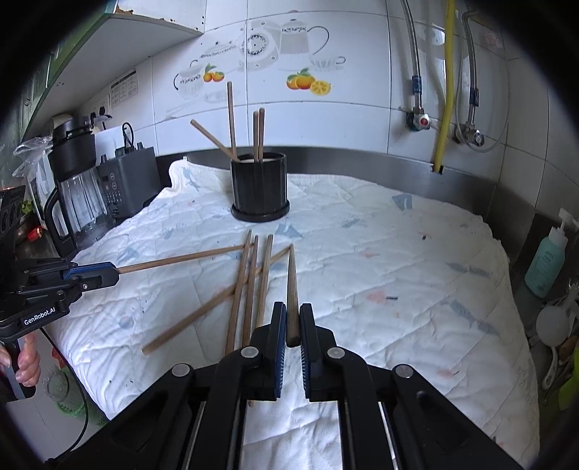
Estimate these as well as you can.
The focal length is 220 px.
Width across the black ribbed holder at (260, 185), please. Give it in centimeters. 9.7 centimeters
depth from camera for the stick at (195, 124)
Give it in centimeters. 27.2 centimeters
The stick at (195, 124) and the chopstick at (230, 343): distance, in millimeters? 298 millimeters
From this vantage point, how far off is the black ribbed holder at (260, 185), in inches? 14.3 inches
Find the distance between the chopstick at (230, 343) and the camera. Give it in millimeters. 186 millimeters
